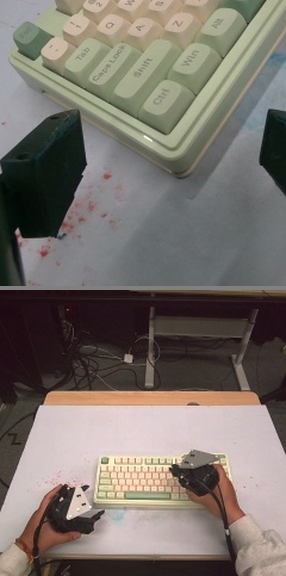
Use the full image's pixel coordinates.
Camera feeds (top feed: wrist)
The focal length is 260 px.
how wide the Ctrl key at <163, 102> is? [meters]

About 0.017 m

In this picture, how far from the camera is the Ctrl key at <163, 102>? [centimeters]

About 11.3 cm

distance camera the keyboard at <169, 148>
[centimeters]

About 11.2 cm

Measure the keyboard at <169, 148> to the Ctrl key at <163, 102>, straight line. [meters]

About 0.020 m

